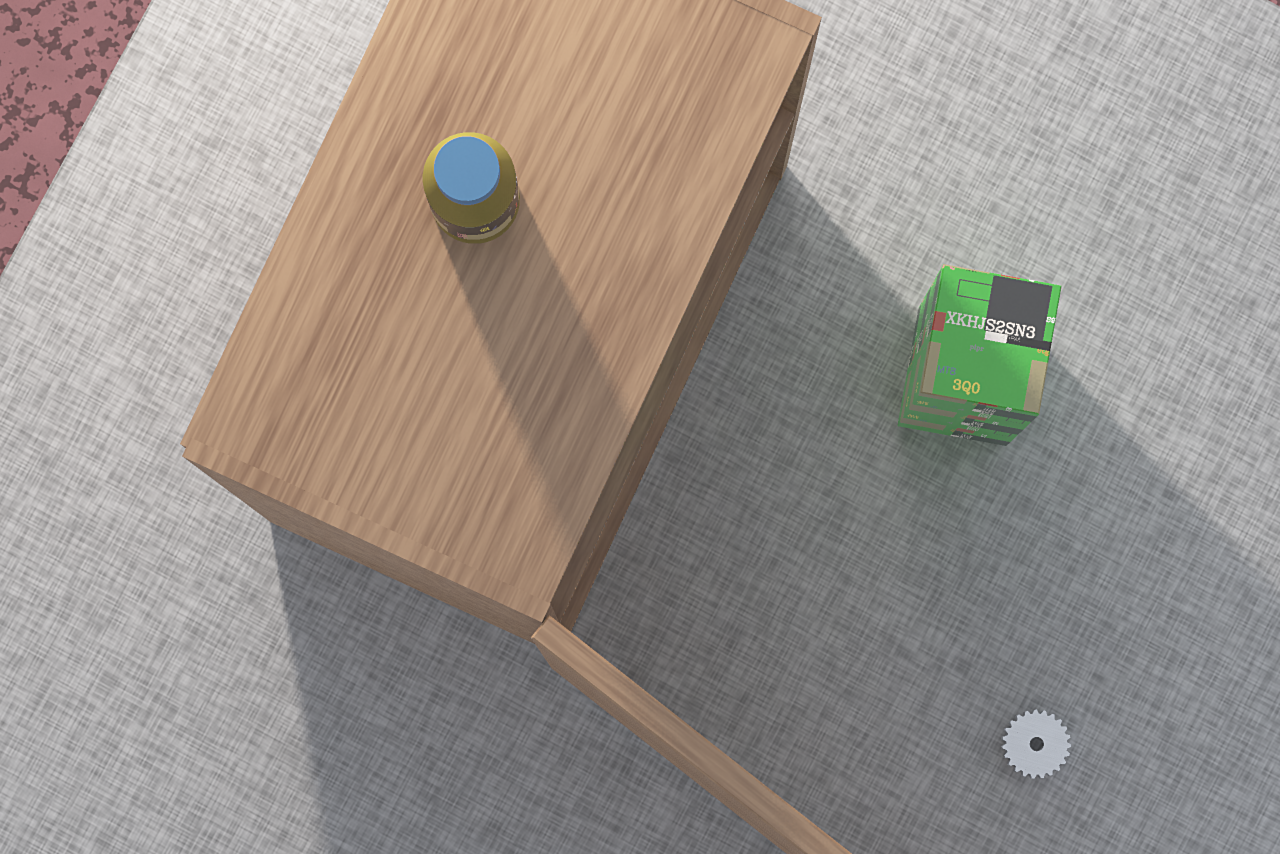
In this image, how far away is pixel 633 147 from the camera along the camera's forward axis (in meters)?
1.967

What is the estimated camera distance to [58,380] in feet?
7.961

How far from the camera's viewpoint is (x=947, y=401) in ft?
7.356

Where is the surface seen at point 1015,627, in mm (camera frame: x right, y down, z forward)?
(223, 119, 2413)

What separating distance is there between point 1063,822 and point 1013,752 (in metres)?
0.053

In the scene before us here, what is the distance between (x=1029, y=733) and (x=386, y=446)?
0.589 m

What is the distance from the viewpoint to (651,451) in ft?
7.916

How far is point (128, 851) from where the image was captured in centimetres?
240.1

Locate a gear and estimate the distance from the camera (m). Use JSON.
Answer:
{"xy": [1022, 747], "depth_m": 2.394}

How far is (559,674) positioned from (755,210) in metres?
0.300

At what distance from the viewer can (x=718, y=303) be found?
242.1 centimetres

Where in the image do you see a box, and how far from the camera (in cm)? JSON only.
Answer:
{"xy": [979, 355], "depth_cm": 222.6}

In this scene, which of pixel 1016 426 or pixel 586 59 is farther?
pixel 1016 426

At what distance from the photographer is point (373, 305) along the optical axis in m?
1.960

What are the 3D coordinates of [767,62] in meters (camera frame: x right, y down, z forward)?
(0.062, -0.177, 1.971)

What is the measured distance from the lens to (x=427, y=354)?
6.424ft

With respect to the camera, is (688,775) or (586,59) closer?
(586,59)

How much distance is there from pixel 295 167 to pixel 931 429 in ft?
1.350
